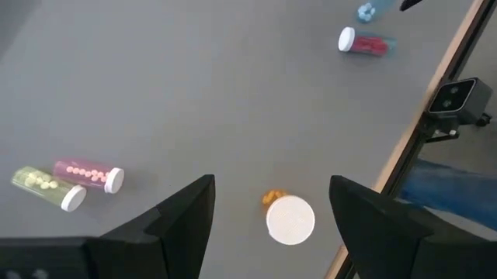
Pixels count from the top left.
> Is 'go right' good advice for getting the gripper to the pink bottle at 85,173, judging by the camera view?
No
> Which way should the wrist shift in the image, right or left, to go from hovering above the white cap at 290,220 to hovering above the pink bottle at 85,173?
Left
